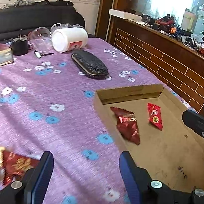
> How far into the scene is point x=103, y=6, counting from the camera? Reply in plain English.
Relative to the camera, point x=103, y=6 sits at a depth of 144.1 cm.
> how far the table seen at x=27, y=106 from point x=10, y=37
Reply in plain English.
The distance of the table seen at x=27, y=106 from point x=10, y=37 is about 123.8 cm.
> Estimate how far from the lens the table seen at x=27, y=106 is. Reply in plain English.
Along the camera's viewing axis, the table seen at x=27, y=106 is 27.2 cm out.
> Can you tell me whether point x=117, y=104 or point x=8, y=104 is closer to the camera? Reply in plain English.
Depth-wise, of point x=117, y=104 and point x=8, y=104, the nearer is point x=8, y=104.
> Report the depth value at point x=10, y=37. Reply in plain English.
Point x=10, y=37 appears at a camera distance of 112.1 cm.
